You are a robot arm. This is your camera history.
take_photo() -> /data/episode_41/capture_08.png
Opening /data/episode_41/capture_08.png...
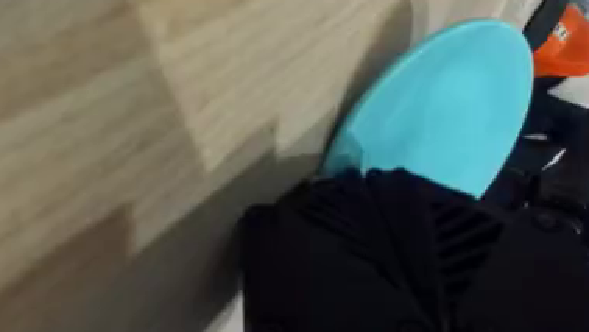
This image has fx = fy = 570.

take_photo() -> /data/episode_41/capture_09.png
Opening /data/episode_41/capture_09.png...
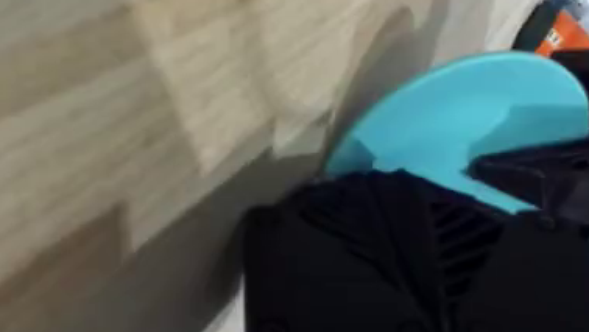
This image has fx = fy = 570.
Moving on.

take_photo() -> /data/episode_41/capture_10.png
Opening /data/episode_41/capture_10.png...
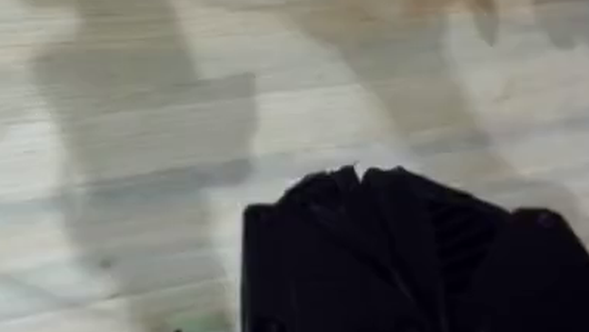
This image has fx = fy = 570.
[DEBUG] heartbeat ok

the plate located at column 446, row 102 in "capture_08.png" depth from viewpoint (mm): 212
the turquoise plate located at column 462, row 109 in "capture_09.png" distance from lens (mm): 213
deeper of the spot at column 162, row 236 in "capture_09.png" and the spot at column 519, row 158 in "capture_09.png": spot at column 519, row 158 in "capture_09.png"
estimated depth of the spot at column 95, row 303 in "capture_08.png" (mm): 105
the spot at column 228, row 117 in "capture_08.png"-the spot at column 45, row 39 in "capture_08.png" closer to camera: spot at column 45, row 39 in "capture_08.png"
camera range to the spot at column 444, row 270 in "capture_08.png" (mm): 156
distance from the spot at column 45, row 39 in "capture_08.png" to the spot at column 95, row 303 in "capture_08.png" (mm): 56
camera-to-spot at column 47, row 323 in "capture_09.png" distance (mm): 94
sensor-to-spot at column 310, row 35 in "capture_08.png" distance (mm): 145
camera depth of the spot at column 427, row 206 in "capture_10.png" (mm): 178
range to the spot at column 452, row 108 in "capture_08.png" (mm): 215
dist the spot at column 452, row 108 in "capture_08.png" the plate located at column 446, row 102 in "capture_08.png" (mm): 4
